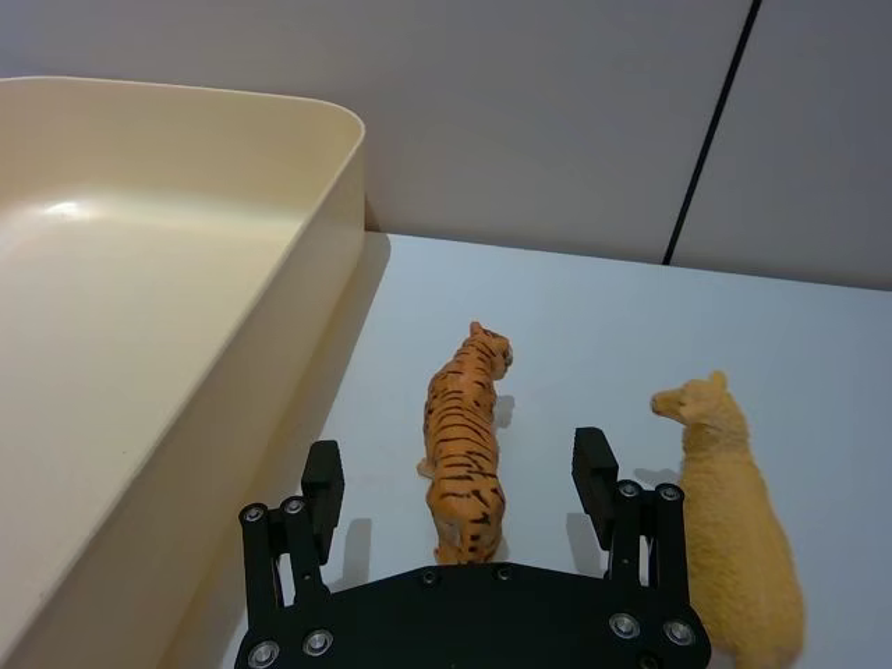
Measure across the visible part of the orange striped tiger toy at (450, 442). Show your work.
True size ≈ 2.5 cm
Opposite edges: (424, 441), (496, 444)
Size in pixels = √((496 − 424)² + (444 − 441)²) = 72 px
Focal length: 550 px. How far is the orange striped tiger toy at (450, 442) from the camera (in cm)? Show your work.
Distance from the camera = focal length × true size ÷ size in pixels = 550 × 2.5 ÷ 72 = 19.1 cm
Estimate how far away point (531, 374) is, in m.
0.272
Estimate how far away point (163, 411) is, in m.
0.249
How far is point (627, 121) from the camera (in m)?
0.294
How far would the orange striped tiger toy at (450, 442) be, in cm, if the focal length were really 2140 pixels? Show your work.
Distance from the camera = focal length × true size ÷ size in pixels = 2140 × 2.5 ÷ 72 = 74.3 cm
